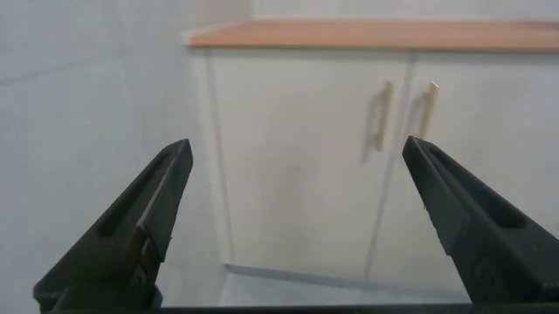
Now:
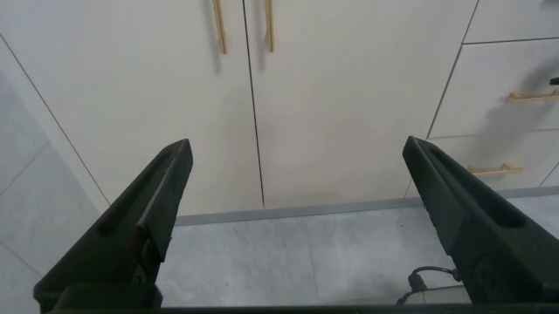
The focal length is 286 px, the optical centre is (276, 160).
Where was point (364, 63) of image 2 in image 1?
[494, 173]
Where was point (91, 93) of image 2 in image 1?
[258, 166]
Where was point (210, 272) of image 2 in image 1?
out of view
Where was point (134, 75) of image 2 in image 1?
[297, 157]
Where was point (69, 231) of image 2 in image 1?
[204, 272]
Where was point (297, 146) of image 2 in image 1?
[412, 232]
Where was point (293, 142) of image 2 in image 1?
[409, 227]
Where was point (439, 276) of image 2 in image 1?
out of view
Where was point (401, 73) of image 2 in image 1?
[527, 185]
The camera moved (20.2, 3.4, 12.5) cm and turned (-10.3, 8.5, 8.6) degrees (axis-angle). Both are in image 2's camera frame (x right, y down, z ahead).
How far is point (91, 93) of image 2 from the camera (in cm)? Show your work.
Match in image 1: (258, 166)
Lens distortion: small
Corrected for the turn = (258, 166) rotated by (10.3, -8.5, -8.6) degrees = (211, 120)
Disparity in x = 211 - 91 = 120 px
Pixels from centre = 211 - 276 = -65 px
Depth = (focal length * move right - pixels from centre * move ahead) / disparity = (286 * 20.2 - (-65) * 12.5) / 120 = (5777.2 - (-812.5)) / 120 = 6589.7 / 120 = 54.9 cm
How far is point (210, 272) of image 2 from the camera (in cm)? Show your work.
Match in image 1: out of view, so can't triangulate
Estimated depth: about 78.3 cm
